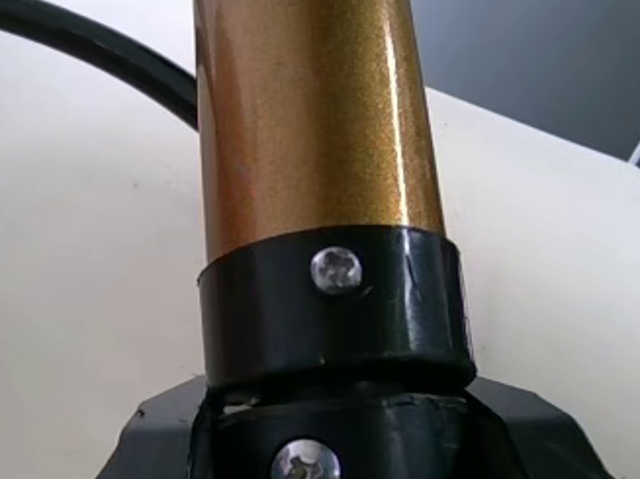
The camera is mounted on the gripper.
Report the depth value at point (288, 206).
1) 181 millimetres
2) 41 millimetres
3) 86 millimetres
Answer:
3
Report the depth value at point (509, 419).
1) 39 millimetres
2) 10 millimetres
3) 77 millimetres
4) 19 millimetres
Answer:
3
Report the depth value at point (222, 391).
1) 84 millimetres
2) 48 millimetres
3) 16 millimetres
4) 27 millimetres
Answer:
1
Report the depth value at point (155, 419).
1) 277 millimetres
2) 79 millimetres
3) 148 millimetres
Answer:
2
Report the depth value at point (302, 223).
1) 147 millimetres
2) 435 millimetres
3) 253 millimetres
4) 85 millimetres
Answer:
4
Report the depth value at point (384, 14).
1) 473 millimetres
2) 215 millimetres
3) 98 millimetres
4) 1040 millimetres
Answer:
3
